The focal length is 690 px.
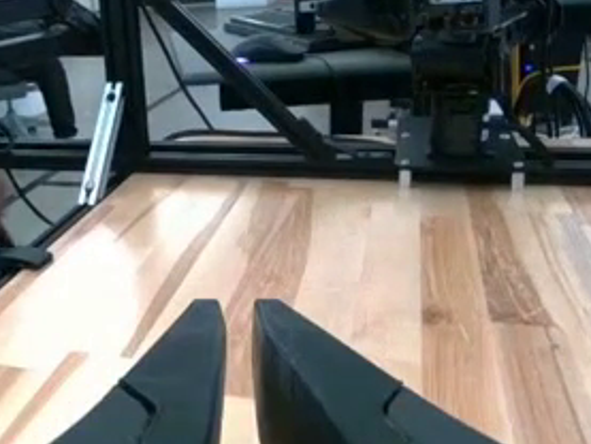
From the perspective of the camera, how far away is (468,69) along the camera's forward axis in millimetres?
706

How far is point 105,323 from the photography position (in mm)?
480

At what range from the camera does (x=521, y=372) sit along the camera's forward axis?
1.433ft

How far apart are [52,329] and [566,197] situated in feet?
1.63

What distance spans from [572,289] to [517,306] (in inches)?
1.93

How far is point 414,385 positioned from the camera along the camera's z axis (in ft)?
1.39

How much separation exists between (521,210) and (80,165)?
1.609 ft

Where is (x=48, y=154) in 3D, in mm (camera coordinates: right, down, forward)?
(-309, -84, 831)

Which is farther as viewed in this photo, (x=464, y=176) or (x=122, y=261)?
(x=464, y=176)

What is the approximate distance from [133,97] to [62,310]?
35.1cm

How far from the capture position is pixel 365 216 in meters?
0.67

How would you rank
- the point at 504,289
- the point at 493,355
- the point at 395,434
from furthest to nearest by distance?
1. the point at 504,289
2. the point at 493,355
3. the point at 395,434

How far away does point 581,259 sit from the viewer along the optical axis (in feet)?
1.91

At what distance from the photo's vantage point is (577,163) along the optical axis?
2.492 feet

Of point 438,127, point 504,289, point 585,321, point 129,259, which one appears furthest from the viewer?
point 438,127

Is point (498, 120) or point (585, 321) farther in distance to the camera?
point (498, 120)

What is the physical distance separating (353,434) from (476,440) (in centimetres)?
1.1

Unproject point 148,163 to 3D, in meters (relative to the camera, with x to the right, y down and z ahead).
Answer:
(-0.175, -0.069, 0.808)

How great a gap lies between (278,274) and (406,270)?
98mm

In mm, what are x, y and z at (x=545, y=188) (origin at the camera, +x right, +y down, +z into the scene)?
(239, -33, 731)

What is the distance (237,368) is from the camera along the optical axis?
433 mm

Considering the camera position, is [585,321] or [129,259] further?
[129,259]

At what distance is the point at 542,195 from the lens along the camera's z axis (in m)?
0.72
